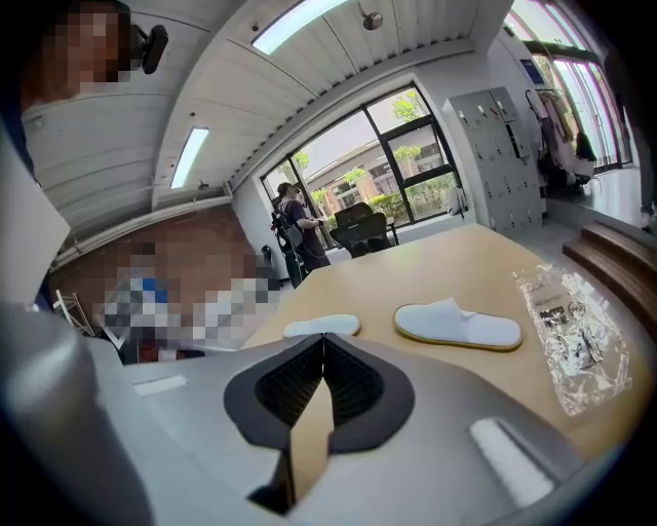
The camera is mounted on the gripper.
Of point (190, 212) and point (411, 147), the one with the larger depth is point (190, 212).
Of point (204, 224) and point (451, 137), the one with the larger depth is point (204, 224).
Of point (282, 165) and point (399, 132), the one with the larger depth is point (282, 165).
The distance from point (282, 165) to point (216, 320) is 3.50 m.
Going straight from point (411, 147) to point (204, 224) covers 4.26 m.
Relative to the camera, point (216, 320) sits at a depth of 2.68 m.
